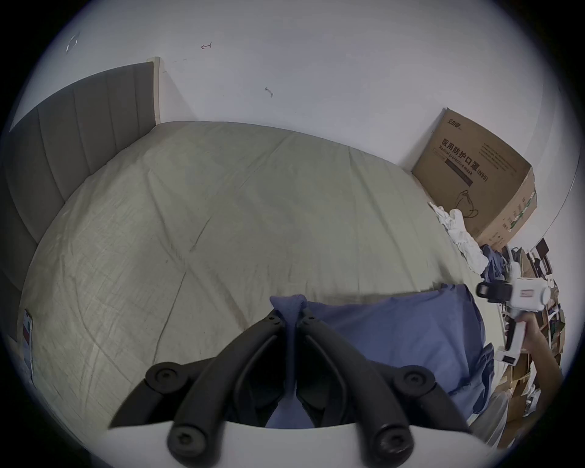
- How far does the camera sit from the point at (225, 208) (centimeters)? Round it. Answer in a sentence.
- The camera sees the point at (225, 208) at a depth of 31 cm.
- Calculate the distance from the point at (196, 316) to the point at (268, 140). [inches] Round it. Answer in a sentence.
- Measured point to point, the point at (196, 316) and the point at (268, 140) are 24 in apart.
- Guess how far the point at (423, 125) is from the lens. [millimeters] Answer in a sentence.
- The camera sees the point at (423, 125) at a depth of 663 mm.
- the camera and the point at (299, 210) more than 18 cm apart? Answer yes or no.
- Yes.
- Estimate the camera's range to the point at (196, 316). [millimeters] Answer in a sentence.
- The z-distance from the camera to the point at (196, 316) is 183 mm.
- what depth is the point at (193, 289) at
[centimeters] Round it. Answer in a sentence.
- The distance between the lens and the point at (193, 289) is 20 cm.
